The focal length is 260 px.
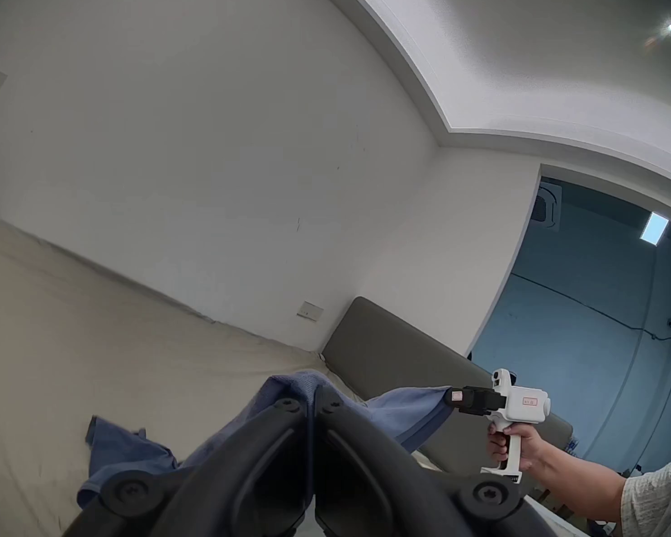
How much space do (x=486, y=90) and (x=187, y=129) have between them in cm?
179.2

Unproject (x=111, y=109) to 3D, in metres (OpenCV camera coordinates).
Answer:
(-0.868, -0.658, 0.625)

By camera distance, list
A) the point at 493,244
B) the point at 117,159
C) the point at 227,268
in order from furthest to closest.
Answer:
the point at 493,244, the point at 227,268, the point at 117,159

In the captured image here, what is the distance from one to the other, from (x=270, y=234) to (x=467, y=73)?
5.416 ft

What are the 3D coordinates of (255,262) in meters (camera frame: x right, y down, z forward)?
(-0.401, -0.033, 1.244)

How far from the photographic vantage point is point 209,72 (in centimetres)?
81.3

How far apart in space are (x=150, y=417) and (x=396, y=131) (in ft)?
6.11

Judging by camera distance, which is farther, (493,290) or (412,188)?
(412,188)

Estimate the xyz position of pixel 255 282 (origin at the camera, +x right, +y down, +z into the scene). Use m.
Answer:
(-0.410, 0.074, 1.278)

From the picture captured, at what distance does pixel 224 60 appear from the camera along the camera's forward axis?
32.56 inches

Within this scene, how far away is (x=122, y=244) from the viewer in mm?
832

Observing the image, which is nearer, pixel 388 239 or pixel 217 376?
pixel 217 376

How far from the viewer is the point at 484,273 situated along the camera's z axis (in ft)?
4.17

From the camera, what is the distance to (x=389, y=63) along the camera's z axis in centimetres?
129.7

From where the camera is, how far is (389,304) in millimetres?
1591

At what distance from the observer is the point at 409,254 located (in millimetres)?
1649

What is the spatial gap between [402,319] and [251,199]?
1068 mm

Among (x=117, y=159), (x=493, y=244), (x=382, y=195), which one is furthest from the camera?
(x=382, y=195)

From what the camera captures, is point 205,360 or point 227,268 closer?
point 205,360

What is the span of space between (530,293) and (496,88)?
4.77 metres

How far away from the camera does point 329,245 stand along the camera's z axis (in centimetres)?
148.8

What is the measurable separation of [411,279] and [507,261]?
1.944 feet

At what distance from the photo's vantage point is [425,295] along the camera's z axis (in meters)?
1.46
